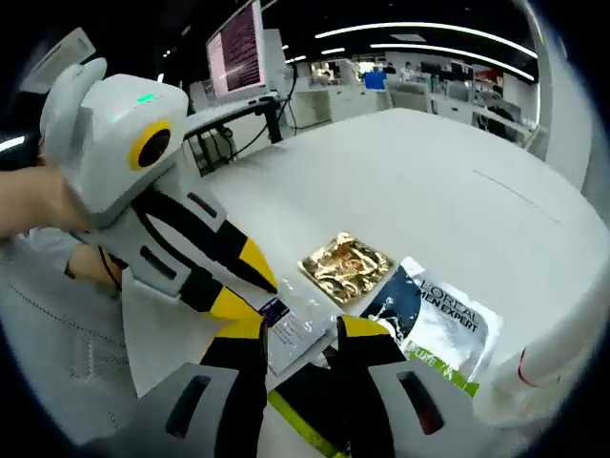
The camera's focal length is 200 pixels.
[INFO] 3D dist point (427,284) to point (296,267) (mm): 119
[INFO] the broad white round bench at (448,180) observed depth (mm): 256
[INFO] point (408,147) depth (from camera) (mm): 371
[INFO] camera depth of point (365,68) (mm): 3842
